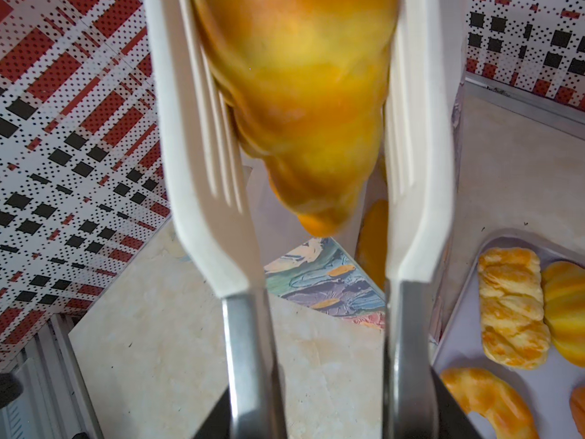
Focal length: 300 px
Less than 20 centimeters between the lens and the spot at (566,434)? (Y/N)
N
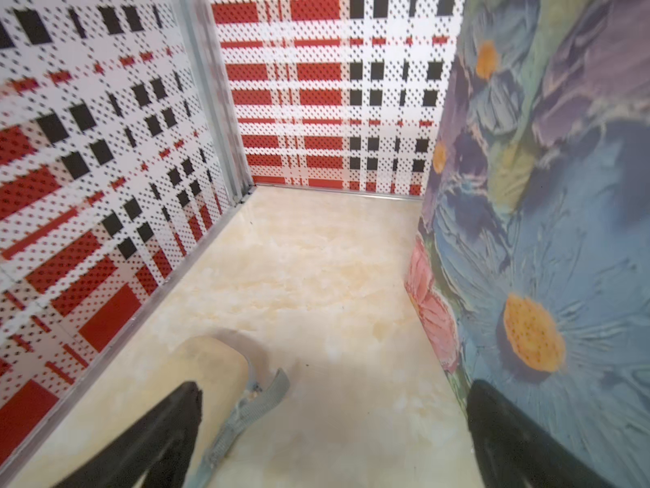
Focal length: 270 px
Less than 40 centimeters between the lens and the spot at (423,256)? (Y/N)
Y
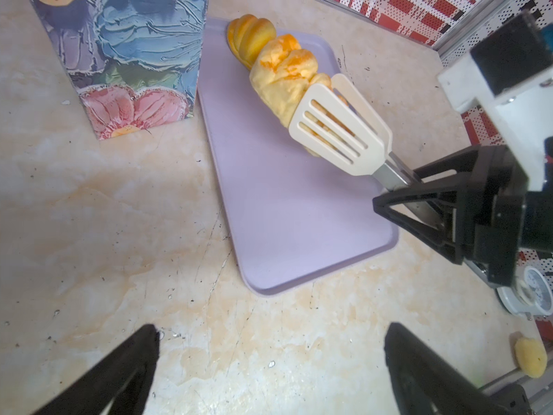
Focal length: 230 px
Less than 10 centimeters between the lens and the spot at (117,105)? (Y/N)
N
